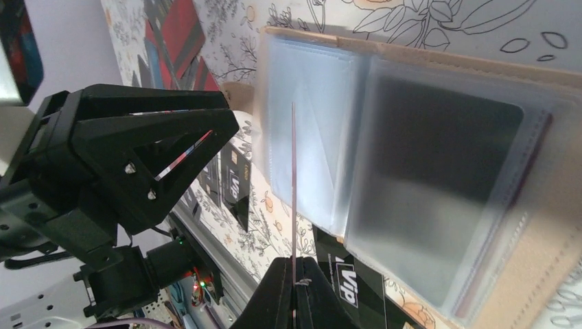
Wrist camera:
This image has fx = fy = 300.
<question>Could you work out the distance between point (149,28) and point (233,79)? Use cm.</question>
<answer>20.1 centimeters</answer>
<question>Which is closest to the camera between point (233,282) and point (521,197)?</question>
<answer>Point (521,197)</answer>
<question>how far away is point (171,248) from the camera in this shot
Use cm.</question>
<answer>45.2 centimeters</answer>
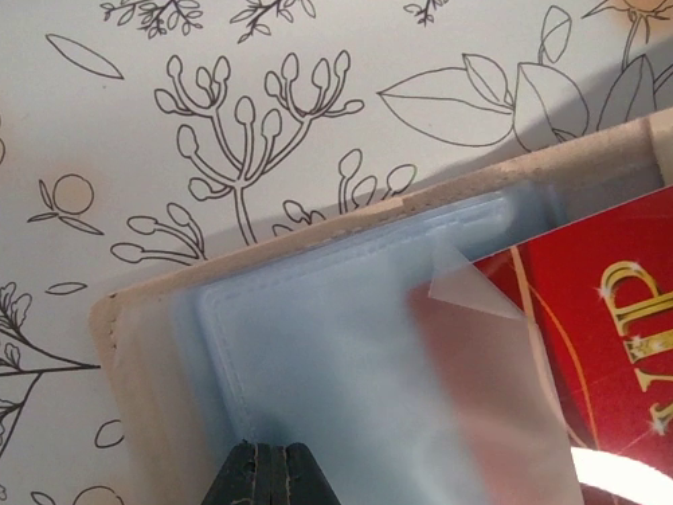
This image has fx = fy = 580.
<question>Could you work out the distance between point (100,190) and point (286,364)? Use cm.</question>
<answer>4.4 centimeters</answer>
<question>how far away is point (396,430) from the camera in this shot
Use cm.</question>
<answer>10.6 centimeters</answer>
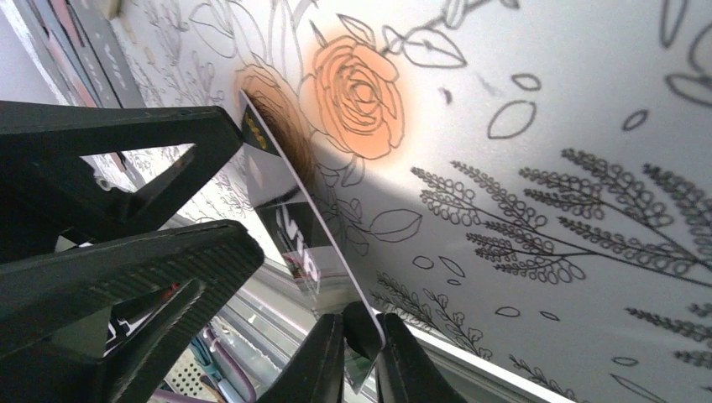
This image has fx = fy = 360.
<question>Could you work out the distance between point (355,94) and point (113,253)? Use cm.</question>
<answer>6.1 centimeters</answer>
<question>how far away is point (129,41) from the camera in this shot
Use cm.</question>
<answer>16.4 centimeters</answer>
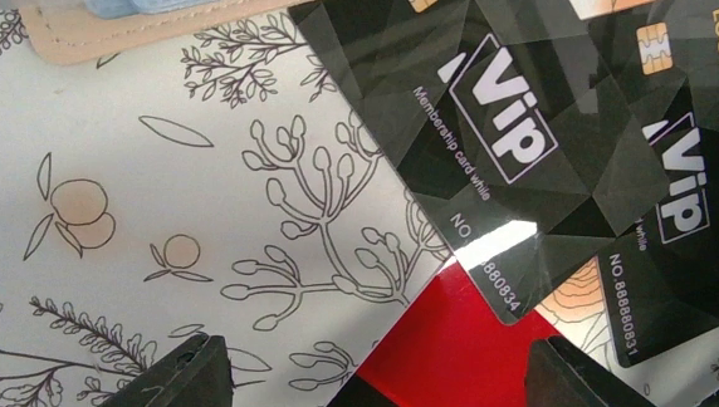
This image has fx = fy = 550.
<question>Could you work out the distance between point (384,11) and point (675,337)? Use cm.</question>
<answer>10.9 centimeters</answer>
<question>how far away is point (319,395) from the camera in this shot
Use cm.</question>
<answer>11.8 centimeters</answer>
